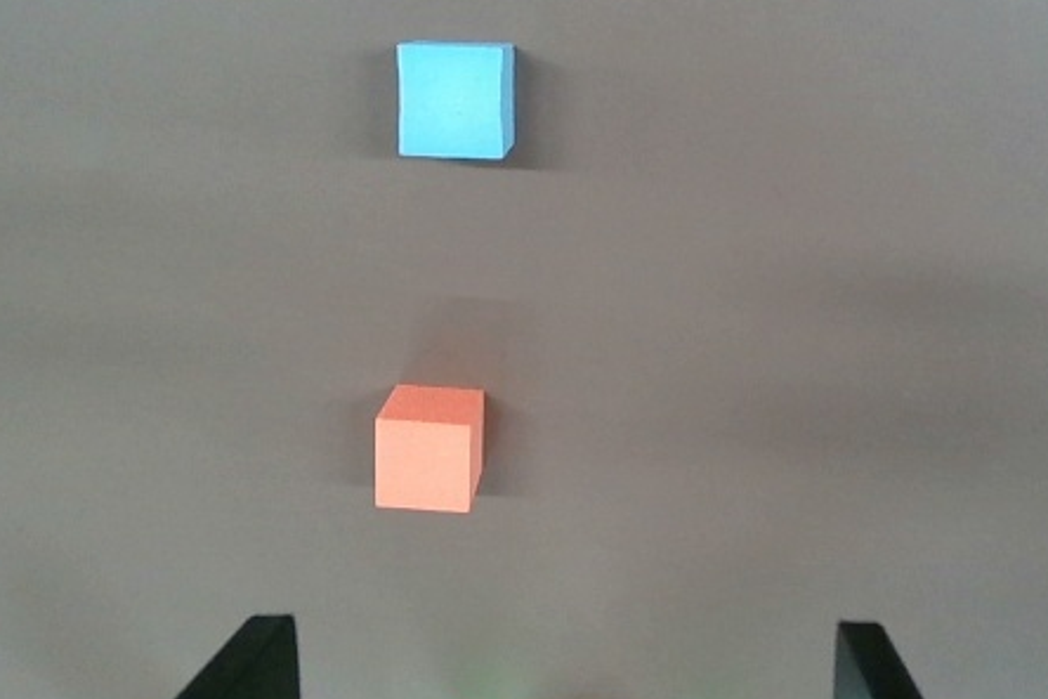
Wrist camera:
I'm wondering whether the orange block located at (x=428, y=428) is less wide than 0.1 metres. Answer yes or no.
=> yes
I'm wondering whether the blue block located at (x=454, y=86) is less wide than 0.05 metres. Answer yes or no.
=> no
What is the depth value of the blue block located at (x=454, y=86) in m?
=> about 0.509 metres
